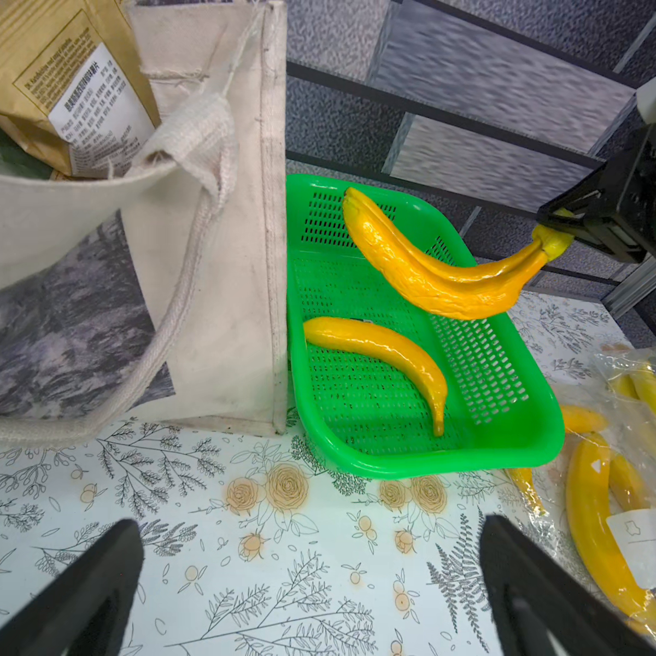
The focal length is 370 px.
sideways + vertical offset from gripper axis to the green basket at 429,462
Right 9.3 centimetres, then down 12.5 centimetres
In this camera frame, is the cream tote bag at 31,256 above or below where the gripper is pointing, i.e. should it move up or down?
Up
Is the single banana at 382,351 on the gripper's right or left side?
Right
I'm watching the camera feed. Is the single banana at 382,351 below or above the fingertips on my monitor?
Above
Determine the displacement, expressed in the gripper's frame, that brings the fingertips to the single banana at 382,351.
Right 9.1 centimetres, then down 13.3 centimetres, then forward 31.0 centimetres
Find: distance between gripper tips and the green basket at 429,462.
21.2 centimetres
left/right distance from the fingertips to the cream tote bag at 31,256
Left 9.3 centimetres
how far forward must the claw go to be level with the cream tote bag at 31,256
5.9 centimetres
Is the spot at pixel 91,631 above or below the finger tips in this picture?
Below
